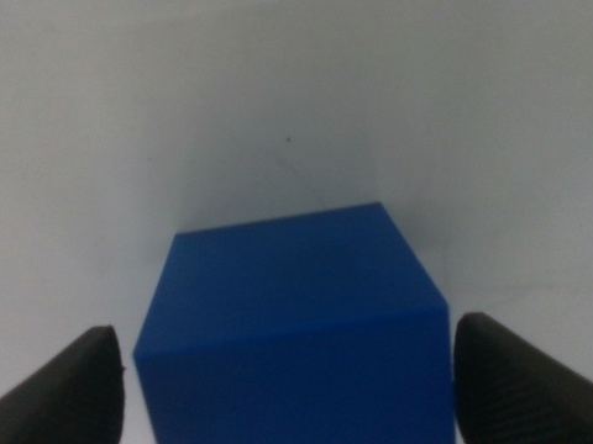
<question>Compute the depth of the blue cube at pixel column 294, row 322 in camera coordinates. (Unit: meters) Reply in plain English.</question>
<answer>The blue cube at pixel column 294, row 322 has a depth from the camera of 0.092 m.</answer>
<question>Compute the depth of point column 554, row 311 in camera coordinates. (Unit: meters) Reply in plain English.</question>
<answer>Point column 554, row 311 has a depth from the camera of 0.150 m.</answer>
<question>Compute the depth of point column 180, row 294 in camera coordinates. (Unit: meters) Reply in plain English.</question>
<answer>Point column 180, row 294 has a depth from the camera of 0.106 m.</answer>
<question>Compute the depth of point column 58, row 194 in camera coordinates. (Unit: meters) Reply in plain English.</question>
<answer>Point column 58, row 194 has a depth from the camera of 0.132 m.</answer>
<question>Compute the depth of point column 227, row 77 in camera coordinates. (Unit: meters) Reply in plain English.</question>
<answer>Point column 227, row 77 has a depth from the camera of 0.126 m.</answer>
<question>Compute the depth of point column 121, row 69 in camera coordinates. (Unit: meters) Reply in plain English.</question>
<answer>Point column 121, row 69 has a depth from the camera of 0.124 m.</answer>
